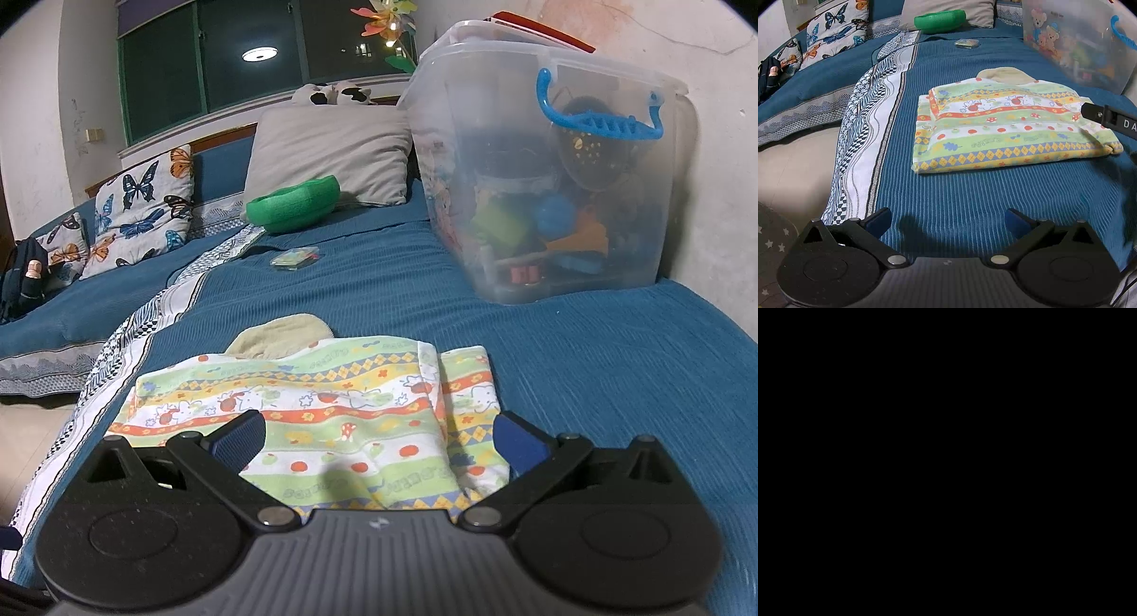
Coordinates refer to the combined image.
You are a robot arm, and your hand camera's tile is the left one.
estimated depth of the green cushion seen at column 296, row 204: 81cm
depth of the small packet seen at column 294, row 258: 55cm
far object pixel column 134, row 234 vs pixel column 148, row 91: Pixel column 148, row 91
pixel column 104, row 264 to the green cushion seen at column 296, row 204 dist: 101cm
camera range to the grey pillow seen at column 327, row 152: 103cm
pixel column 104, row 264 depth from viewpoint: 114cm
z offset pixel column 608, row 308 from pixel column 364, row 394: 7cm
